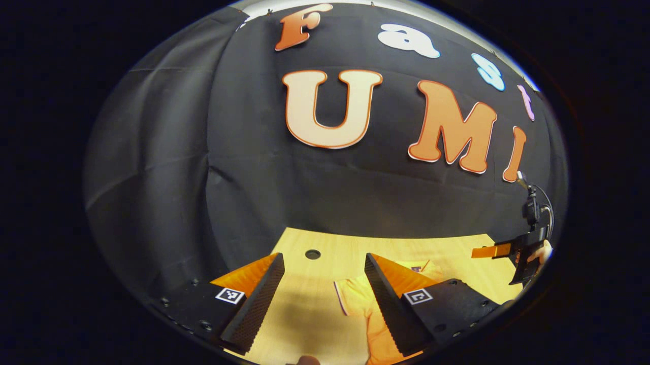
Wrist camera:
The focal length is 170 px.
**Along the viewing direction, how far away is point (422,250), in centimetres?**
about 49.3 centimetres

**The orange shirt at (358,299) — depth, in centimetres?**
about 34.2 centimetres

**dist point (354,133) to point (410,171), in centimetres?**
about 23.6 centimetres

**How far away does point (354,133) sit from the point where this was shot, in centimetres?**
about 47.4 centimetres

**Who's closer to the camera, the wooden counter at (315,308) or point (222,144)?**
the wooden counter at (315,308)

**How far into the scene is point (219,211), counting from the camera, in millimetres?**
about 544 millimetres

